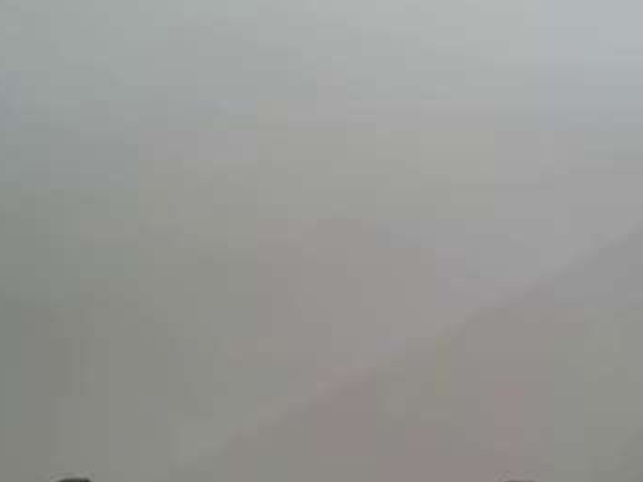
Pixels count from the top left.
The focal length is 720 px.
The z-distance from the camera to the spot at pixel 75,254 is 38.2 centimeters.
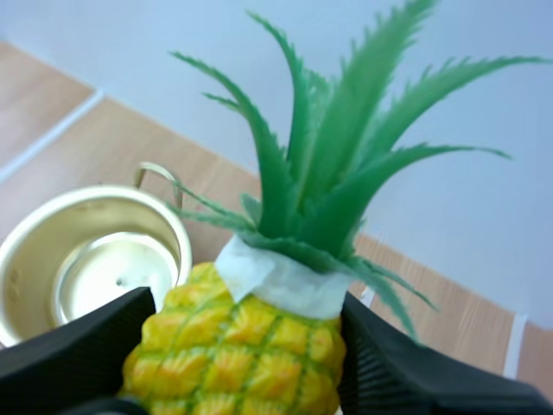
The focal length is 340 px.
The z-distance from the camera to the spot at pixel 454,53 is 20.8 centimeters.
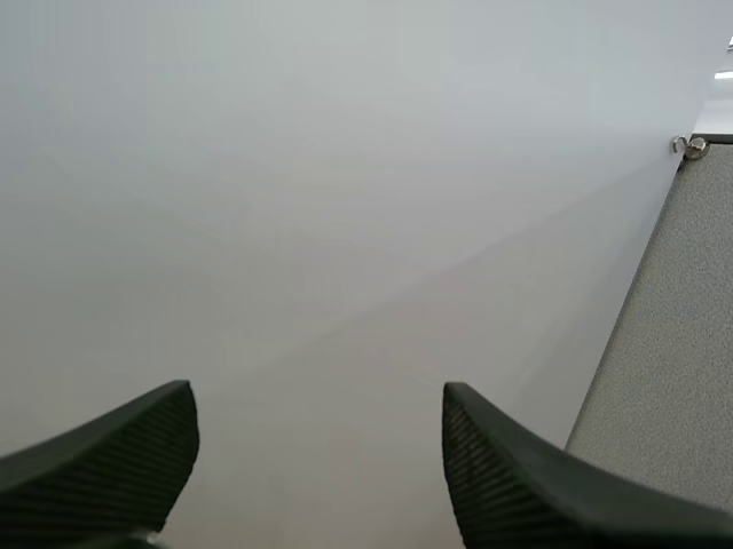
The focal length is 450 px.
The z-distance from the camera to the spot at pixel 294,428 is 44.1 centimeters.
